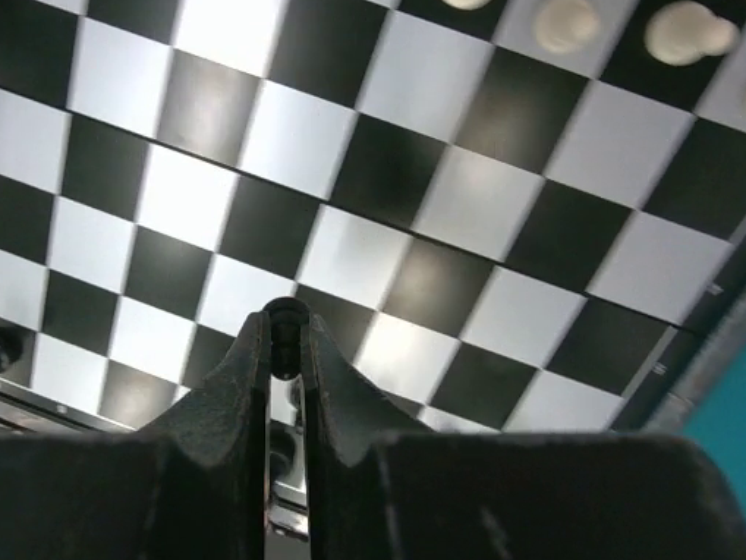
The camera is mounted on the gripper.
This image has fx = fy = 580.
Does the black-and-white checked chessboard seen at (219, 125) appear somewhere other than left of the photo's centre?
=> no
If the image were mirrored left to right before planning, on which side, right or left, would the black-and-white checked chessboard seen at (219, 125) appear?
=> right
